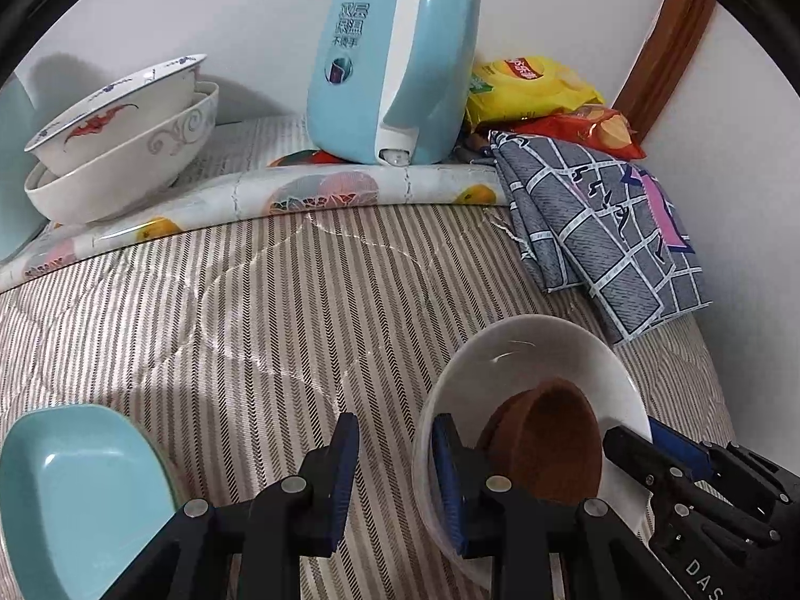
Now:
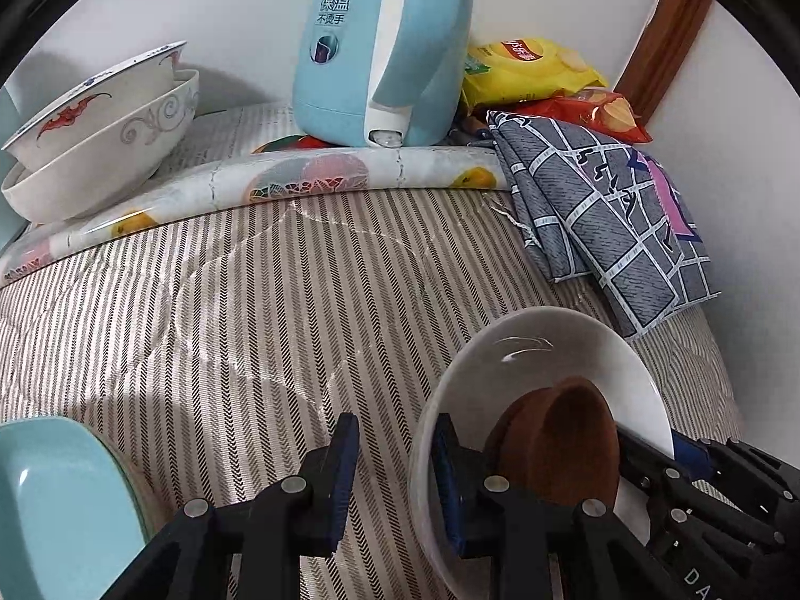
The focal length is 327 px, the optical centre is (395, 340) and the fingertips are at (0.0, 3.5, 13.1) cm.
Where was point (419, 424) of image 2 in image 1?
[420, 418]
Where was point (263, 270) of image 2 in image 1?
[283, 277]
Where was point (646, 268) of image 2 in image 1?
[632, 280]
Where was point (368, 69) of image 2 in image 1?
[379, 92]
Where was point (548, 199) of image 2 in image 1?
[543, 216]
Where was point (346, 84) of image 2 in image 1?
[358, 104]
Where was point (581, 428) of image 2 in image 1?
[565, 427]
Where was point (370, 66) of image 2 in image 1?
[381, 88]
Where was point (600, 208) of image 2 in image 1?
[590, 224]
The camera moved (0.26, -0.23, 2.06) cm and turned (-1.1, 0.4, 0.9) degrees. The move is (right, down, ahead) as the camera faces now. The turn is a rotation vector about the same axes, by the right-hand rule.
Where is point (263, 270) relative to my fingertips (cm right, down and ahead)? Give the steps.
In image 1: (283, 277)
Lens distortion: too large to triangulate
Depth by eye ≈ 17.2 cm
Right of the camera ≈ -7.4 cm
Down from the camera ≈ -4.0 cm
From the fingertips = (right, down, depth) - fingertips = (-7.4, -4.0, 17.2) - (0.0, 3.5, 13.1) = (-7.4, -7.5, 4.1) cm
If I closed now, would that point be between the fingertips? no
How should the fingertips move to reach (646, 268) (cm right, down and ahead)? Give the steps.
In image 1: (632, 280)
Lens distortion: too large to triangulate
Depth by eye ≈ 15.7 cm
Right of the camera ≈ 15.8 cm
Down from the camera ≈ -4.5 cm
From the fingertips = (right, down, depth) - fingertips = (15.8, -4.5, 15.7) - (0.0, 3.5, 13.1) = (15.8, -8.0, 2.6) cm
If I closed now, would that point be between the fingertips? no
